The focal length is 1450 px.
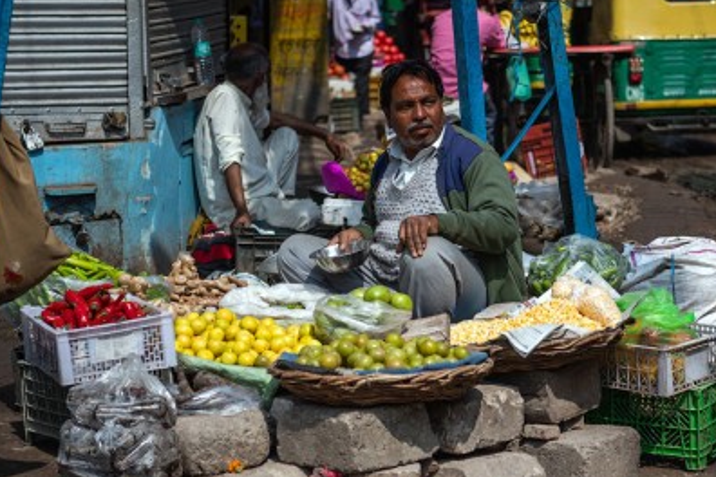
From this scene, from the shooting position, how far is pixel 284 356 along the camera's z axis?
5.81 meters

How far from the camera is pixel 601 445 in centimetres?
602

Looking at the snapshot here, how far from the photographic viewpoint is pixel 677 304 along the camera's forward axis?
23.7 ft

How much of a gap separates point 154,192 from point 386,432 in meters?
4.41

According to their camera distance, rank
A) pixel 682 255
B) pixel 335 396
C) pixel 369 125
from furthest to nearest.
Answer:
pixel 369 125
pixel 682 255
pixel 335 396

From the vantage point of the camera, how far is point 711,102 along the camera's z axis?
1710 centimetres

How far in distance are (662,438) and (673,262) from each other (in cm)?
118

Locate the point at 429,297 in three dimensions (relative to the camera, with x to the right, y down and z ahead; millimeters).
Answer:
(324, 266, 6548)

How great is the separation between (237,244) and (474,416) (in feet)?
10.6

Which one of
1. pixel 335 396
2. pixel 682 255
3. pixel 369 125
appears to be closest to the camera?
pixel 335 396

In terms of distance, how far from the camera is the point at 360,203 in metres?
8.99

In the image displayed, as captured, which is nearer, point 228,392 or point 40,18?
point 228,392

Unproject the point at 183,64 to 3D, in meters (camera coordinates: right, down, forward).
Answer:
(-1.26, -1.26, 10.54)

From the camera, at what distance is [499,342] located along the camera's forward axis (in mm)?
5979

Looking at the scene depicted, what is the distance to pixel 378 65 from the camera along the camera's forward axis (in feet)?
76.5

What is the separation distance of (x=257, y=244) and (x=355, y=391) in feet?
11.3

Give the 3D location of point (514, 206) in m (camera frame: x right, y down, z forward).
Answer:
(0.72, -0.15, 6.67)

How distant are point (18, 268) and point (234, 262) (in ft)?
11.7

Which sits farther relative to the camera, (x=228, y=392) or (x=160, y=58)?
(x=160, y=58)

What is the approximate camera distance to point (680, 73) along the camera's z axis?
56.0ft

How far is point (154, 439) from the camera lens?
5.66 meters

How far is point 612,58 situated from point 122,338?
38.0 feet

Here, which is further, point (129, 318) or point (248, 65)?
point (248, 65)
